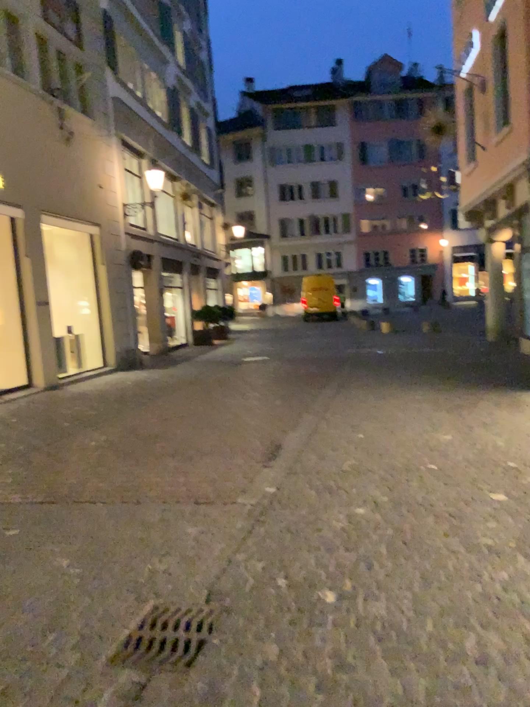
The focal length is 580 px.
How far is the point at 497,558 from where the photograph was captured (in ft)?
9.40

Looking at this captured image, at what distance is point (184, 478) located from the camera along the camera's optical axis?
15.1ft

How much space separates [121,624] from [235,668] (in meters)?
0.63

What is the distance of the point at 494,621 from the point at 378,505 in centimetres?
141

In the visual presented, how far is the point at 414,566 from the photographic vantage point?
285cm

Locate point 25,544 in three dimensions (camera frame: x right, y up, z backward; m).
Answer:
(-1.46, -1.21, -3.52)

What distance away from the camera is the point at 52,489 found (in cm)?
458

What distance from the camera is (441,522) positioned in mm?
3344

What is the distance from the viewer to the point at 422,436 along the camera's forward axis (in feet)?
16.3

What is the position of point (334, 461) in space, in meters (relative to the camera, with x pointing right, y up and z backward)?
(0.56, -0.93, -4.65)

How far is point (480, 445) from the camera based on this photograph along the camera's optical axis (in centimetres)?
462

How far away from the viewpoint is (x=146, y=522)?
3775mm

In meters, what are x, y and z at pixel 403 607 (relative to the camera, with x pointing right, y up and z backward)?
(0.59, -1.12, -2.47)

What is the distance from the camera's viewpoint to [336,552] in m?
3.11

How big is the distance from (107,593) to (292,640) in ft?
3.34

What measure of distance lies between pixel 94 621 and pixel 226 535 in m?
1.04
